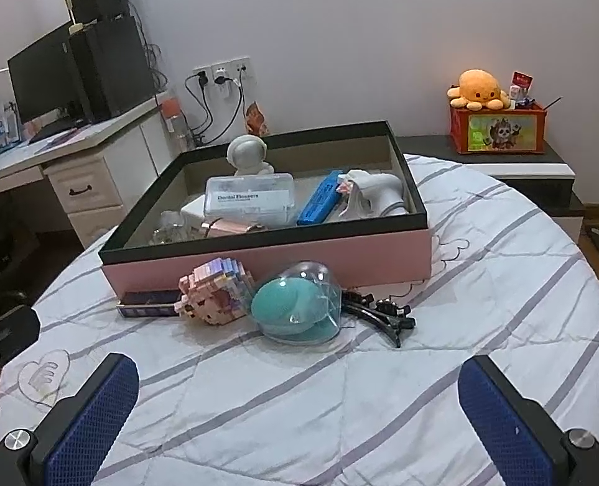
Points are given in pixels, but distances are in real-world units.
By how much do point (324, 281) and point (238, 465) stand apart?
0.138 metres

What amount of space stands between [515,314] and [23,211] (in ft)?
9.189

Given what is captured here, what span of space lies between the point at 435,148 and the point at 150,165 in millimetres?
1043

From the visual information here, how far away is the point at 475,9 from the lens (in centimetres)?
108.0

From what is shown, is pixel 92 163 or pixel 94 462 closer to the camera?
pixel 94 462

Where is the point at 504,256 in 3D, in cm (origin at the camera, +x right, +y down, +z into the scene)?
(17.3, 1.1, 29.1)

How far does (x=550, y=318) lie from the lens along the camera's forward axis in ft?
0.739

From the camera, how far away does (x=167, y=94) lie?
4.734 ft

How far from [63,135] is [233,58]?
0.737 metres

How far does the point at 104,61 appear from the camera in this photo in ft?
3.732

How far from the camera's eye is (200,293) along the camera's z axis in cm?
27.1

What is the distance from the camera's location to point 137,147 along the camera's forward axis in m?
1.272

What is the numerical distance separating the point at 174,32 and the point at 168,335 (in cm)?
145.1

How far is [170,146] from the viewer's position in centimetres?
146.9

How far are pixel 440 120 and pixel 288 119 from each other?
59.7cm

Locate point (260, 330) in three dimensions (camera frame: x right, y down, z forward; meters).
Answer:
(-0.029, 0.065, 0.280)

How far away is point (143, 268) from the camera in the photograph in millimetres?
311

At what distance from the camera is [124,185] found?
1.206 meters

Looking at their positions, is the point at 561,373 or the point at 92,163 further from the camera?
the point at 92,163

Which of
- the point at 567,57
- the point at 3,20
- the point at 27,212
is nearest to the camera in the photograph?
the point at 567,57

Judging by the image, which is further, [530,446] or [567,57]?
[567,57]

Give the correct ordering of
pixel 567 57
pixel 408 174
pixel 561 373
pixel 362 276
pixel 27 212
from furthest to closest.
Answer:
1. pixel 27 212
2. pixel 567 57
3. pixel 408 174
4. pixel 362 276
5. pixel 561 373

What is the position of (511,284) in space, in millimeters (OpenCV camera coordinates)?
(163, 32, 263)
